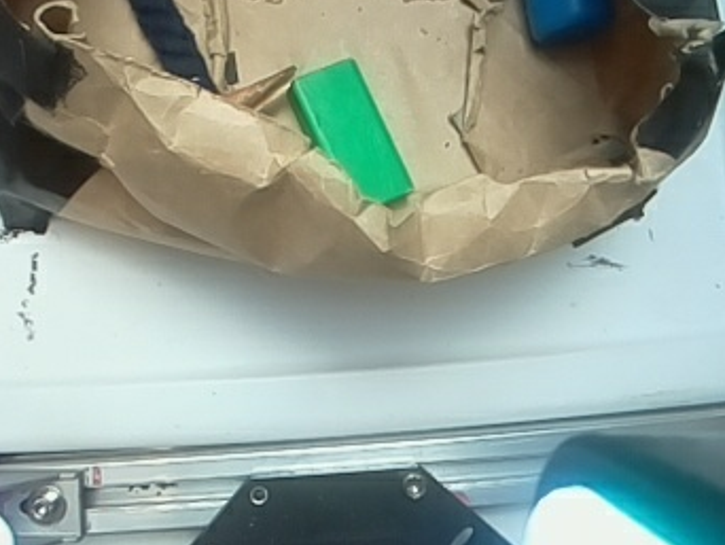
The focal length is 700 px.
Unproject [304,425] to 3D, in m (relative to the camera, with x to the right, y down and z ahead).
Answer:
(-0.023, 0.061, 0.281)

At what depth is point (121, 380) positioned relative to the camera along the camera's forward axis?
273mm

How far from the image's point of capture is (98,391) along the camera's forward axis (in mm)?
270

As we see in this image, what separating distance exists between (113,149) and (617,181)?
133 mm

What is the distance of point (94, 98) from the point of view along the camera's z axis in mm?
168

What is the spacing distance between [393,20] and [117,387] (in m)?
0.191

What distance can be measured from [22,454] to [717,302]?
11.56 inches

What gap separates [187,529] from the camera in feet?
0.892

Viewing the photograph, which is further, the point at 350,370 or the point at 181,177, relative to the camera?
the point at 350,370

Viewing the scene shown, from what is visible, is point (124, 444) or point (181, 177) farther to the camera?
point (124, 444)

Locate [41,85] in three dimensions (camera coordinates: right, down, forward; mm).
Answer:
(-81, -48, 167)

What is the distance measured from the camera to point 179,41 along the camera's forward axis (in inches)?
10.40

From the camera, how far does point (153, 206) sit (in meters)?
0.195

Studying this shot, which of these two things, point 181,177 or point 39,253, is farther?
point 39,253

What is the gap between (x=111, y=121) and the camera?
172 millimetres

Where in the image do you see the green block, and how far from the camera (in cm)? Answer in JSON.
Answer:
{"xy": [352, 130], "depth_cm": 27.9}

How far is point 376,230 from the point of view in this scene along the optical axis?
181 mm

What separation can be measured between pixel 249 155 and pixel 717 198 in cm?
22.5
